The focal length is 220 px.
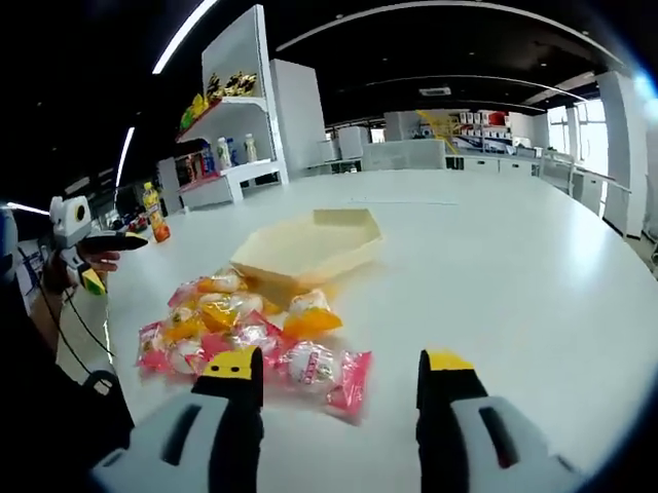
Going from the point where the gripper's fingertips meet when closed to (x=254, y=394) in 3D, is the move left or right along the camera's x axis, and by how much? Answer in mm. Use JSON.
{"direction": "left", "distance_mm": 42}

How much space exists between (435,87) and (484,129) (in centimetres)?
220.6

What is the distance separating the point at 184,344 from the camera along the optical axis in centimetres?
13.6

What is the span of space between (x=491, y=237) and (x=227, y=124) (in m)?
1.46

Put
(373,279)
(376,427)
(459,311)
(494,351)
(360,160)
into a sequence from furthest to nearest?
1. (360,160)
2. (373,279)
3. (459,311)
4. (494,351)
5. (376,427)

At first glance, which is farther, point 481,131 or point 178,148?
point 481,131

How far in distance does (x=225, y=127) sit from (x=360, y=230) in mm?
1317

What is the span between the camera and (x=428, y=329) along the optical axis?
0.506ft

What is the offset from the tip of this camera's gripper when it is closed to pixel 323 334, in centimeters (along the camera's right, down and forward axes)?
(-2.4, 1.8, 4.2)

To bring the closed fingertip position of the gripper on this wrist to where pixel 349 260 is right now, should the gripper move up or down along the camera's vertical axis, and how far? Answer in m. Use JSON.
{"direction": "up", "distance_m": 0.041}

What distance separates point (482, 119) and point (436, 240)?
25.334 ft

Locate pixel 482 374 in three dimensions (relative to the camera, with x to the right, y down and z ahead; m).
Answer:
(0.097, 0.086, 0.103)

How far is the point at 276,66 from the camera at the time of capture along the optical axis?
7.098 ft

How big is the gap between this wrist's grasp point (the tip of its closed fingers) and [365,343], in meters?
0.03

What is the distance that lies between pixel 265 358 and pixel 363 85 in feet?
19.02

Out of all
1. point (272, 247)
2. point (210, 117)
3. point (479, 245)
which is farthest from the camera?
point (210, 117)

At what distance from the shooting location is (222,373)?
0.224 ft

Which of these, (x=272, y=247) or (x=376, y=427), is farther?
(x=272, y=247)

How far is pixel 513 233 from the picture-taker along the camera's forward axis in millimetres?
260

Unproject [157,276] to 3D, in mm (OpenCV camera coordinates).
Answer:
(-364, 60, 319)

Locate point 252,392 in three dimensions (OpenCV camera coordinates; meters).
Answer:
(-0.031, 0.053, 0.061)

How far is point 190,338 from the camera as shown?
0.15m

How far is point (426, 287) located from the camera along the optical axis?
0.20 metres

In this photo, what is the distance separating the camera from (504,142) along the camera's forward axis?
494.0 centimetres

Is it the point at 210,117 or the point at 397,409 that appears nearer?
the point at 397,409

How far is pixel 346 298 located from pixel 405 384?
10.7cm

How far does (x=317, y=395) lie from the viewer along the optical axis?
117 mm
